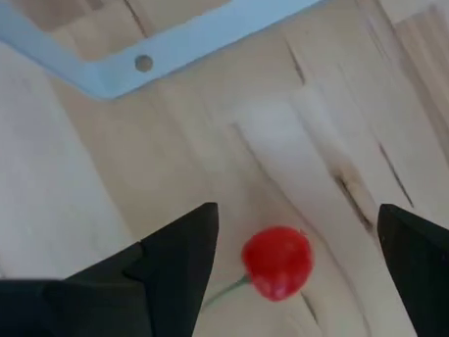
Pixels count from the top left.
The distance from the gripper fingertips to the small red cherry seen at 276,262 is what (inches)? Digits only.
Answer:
0.7
